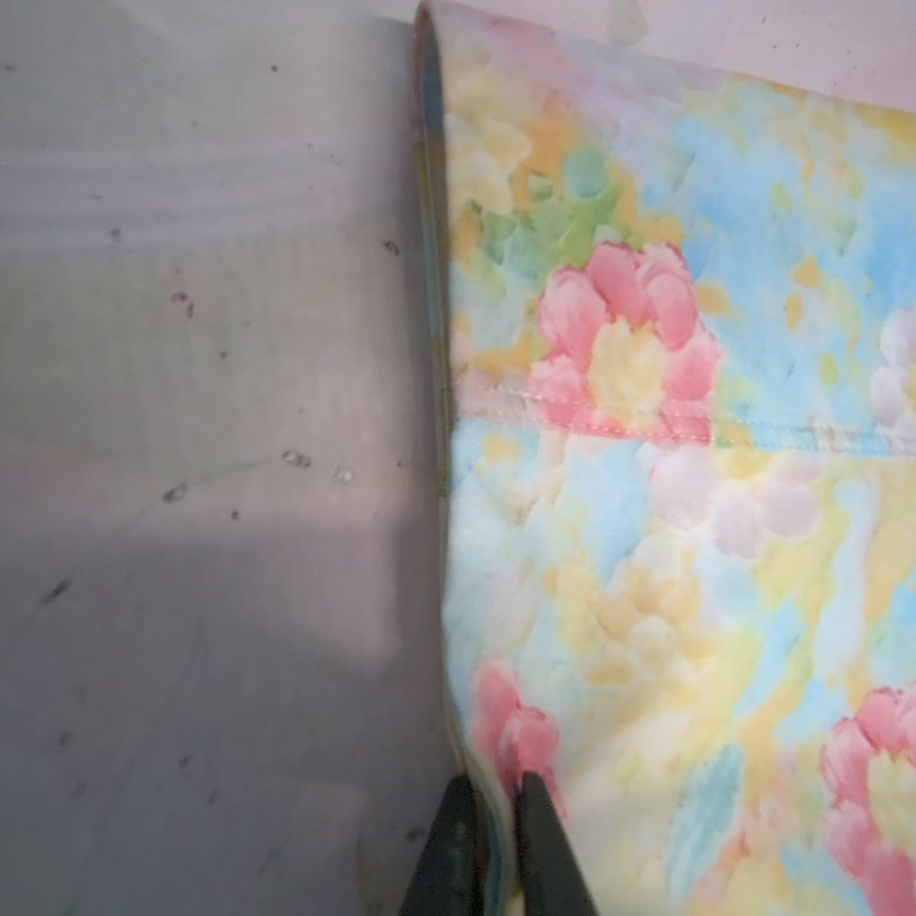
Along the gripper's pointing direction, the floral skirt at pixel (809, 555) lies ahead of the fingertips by 3.8 cm.
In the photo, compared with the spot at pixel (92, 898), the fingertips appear higher.
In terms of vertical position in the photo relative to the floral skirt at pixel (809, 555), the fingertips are further down.
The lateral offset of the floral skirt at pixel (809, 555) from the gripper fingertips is 7.4 cm to the right.
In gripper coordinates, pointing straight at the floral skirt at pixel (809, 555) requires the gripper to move up.
